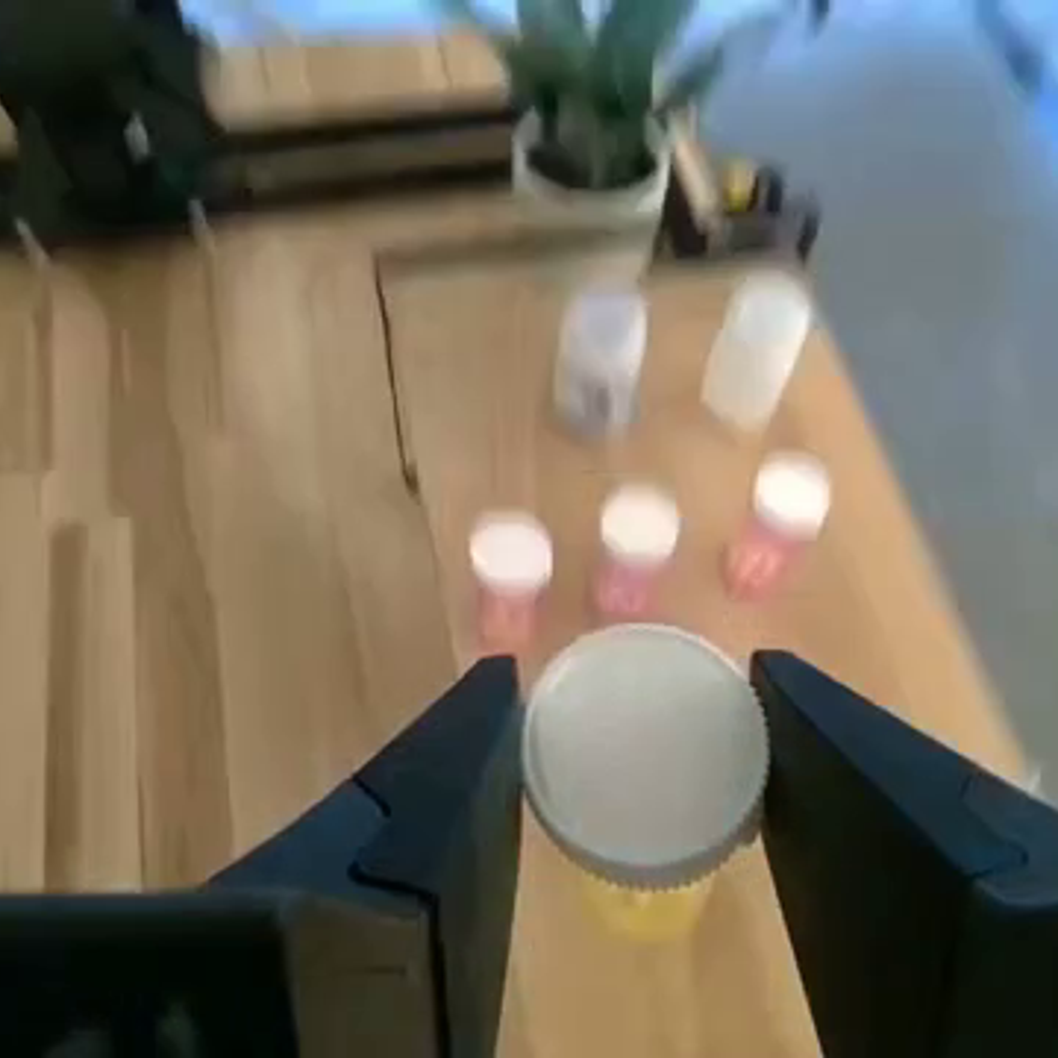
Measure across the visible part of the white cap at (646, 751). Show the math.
Real span: about 2.6 cm
Endpoints: (646, 627), (646, 889)
Span in pixels = 889 - 627 = 262 px
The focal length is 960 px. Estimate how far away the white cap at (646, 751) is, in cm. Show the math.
Depth = focal length * real span / span in pixels = 960 * 2.6 / 262 = 9.5 cm
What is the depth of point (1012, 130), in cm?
204.4
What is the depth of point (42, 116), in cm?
55.6
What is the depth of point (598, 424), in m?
0.397
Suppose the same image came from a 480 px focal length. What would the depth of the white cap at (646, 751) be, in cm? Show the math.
Depth = focal length * real span / span in pixels = 480 * 2.6 / 262 = 4.8 cm
